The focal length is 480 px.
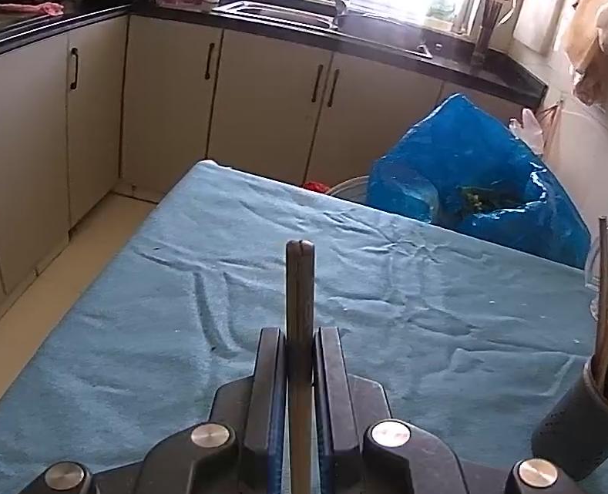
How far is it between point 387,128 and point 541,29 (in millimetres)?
674

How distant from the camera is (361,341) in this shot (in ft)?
1.483

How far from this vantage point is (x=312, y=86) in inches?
58.73

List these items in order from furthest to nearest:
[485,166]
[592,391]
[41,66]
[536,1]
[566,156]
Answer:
1. [536,1]
2. [566,156]
3. [41,66]
4. [485,166]
5. [592,391]

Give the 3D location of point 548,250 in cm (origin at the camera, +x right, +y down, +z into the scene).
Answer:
(42.1, 1.1, 74.2)

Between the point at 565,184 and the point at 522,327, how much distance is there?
2.682 feet

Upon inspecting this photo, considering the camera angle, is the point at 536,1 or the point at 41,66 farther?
the point at 536,1

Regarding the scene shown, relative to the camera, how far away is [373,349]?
44.6 cm

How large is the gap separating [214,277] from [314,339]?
14.70 inches

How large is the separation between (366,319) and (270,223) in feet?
0.588

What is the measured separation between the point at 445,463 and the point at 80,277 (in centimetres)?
155.2

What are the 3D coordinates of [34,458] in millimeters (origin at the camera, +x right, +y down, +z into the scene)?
(-187, 152, 269)

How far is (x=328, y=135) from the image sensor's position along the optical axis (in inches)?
62.09

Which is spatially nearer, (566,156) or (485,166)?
(485,166)

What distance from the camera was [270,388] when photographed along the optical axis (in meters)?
0.092

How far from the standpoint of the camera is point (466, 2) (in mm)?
1791

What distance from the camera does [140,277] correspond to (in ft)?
1.477

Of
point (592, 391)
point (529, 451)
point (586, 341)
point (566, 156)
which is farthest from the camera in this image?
point (566, 156)

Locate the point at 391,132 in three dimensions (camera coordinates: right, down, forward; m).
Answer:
(0.296, -0.381, 1.540)

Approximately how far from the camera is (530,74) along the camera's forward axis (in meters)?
1.490

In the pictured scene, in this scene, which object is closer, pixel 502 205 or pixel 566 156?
pixel 502 205

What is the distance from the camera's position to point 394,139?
155.2 cm

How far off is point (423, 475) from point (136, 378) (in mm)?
336
